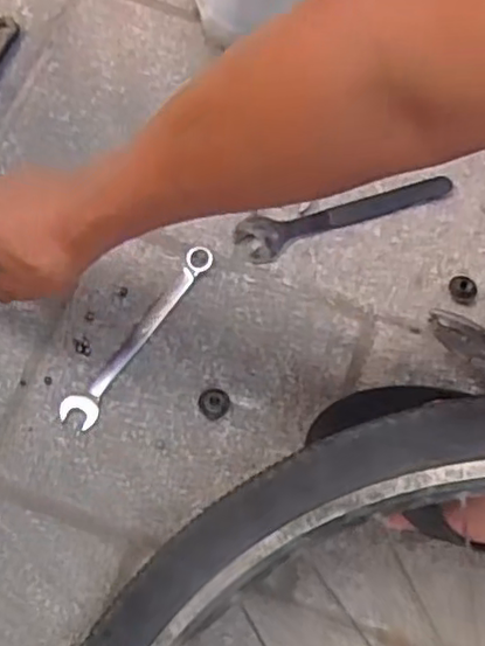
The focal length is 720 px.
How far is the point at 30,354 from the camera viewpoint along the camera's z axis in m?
0.57

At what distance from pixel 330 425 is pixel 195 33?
1.347 feet

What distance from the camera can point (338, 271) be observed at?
2.071ft

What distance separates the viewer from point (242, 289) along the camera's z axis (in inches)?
24.27

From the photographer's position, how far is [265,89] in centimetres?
31.3

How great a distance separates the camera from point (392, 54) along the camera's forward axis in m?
0.28

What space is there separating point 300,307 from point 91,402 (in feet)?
0.63

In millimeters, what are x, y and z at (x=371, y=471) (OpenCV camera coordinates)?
(78, 93, 451)

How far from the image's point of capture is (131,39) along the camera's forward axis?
725mm

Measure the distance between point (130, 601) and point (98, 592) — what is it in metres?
0.06

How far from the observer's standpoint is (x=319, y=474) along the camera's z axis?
45.8cm

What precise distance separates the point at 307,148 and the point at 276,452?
286 millimetres

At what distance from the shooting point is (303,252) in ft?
2.08

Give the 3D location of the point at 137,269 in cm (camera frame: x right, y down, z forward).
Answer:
(-9.0, -4.4, 61.3)

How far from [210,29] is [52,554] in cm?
48.9

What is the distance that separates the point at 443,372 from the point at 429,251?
0.11 meters

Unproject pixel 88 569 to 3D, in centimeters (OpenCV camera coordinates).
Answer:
(-11.3, 18.2, 50.9)

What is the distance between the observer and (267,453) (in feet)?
1.83
